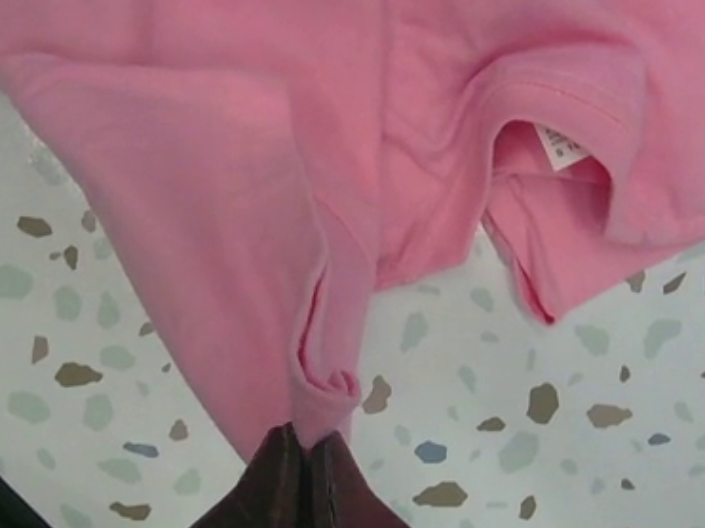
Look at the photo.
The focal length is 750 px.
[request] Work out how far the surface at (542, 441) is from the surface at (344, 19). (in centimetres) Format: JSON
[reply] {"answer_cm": 21.5}
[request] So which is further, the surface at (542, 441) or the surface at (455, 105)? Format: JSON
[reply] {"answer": "surface at (542, 441)"}
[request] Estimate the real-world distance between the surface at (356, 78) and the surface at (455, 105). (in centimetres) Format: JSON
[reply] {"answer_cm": 4.4}
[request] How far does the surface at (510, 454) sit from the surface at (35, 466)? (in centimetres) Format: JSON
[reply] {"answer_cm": 22.8}
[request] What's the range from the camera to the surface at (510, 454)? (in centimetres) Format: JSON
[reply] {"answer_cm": 36.3}
